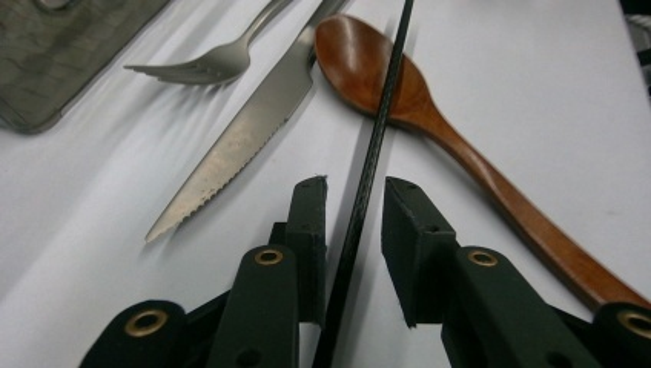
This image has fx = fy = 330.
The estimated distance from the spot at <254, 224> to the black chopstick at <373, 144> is 0.058m.
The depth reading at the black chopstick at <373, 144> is 0.139m.
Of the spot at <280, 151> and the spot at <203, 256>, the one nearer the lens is the spot at <203, 256>.
